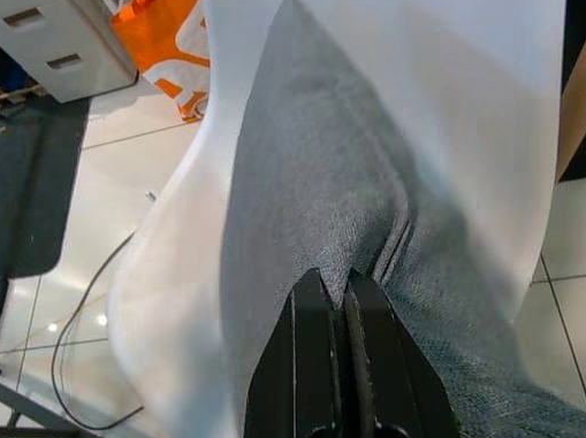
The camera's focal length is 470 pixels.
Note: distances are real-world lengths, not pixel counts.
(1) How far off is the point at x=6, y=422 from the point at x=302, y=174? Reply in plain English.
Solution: The actual distance between the point at x=302, y=174 and the point at x=6, y=422 is close to 106.1cm.
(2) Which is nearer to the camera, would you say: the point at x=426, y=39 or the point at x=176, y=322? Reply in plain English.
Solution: Of the point at x=426, y=39 and the point at x=176, y=322, the one in front from the camera's view is the point at x=426, y=39.
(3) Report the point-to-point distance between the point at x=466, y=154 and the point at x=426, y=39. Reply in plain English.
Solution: distance from the point at x=466, y=154 to the point at x=426, y=39 is roughly 9.3cm
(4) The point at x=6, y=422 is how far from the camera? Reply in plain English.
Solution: The distance from the camera to the point at x=6, y=422 is 94.8cm.
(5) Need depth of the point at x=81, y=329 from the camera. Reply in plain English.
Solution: The distance from the camera to the point at x=81, y=329 is 102.2cm.
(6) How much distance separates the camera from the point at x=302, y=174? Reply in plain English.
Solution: The camera depth at the point at x=302, y=174 is 17.7cm.
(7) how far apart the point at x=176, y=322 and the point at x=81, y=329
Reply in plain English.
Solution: In the real scene, the point at x=176, y=322 and the point at x=81, y=329 are separated by 59.3cm, point to point.
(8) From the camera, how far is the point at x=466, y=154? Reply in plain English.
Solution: The camera is separated from the point at x=466, y=154 by 36.7cm.
